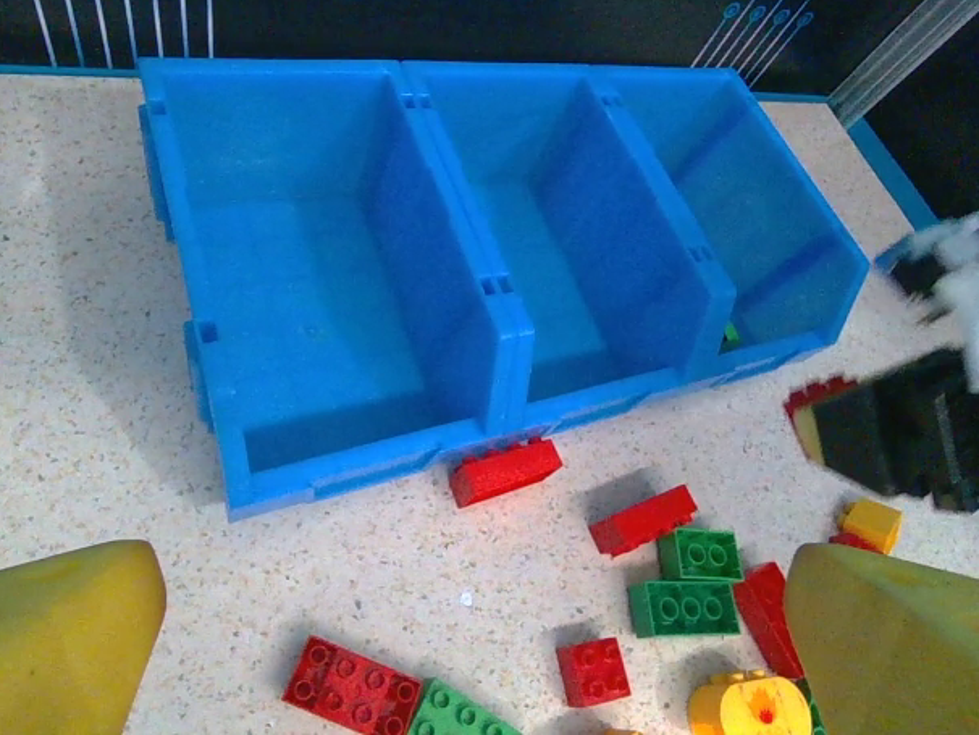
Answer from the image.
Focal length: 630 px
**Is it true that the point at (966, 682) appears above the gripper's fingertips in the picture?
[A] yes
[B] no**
[B]

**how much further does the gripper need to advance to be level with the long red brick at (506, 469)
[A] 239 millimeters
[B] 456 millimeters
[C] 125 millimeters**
[A]

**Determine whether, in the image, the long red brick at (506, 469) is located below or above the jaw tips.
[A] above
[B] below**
[A]

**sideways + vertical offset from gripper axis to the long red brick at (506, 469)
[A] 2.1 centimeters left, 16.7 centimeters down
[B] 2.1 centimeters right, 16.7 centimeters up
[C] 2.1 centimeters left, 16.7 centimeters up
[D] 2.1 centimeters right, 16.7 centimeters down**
[D]

